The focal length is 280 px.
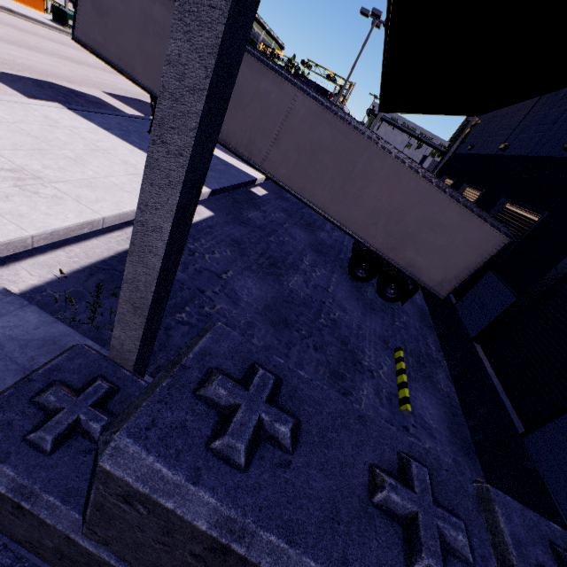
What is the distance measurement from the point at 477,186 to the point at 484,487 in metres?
14.7

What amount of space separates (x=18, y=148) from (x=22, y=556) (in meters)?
6.90

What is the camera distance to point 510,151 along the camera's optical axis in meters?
11.8

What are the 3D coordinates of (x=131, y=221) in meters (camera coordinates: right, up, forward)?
(-3.39, 1.37, 6.32)

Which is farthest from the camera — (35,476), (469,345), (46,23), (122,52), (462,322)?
(46,23)

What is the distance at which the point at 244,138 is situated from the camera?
30.4ft

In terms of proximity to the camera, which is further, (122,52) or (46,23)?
(46,23)

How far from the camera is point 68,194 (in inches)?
206

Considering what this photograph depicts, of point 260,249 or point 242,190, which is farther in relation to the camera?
point 242,190

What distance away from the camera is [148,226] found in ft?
5.94

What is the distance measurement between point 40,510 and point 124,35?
486 inches

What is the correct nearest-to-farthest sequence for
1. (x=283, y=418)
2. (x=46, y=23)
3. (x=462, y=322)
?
(x=283, y=418)
(x=462, y=322)
(x=46, y=23)

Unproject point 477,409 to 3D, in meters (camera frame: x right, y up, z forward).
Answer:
(4.31, -2.81, 6.31)

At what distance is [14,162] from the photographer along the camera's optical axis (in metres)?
5.28

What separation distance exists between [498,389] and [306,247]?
6.71 m

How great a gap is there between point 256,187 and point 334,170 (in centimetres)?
480

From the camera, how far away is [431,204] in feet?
28.0

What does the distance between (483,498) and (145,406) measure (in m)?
2.05

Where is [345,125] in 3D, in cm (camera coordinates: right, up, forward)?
(181, 464, 832)

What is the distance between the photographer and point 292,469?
1.32 meters

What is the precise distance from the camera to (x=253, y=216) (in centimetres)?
1004

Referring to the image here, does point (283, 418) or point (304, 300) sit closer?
point (283, 418)

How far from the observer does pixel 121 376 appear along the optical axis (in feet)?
7.66
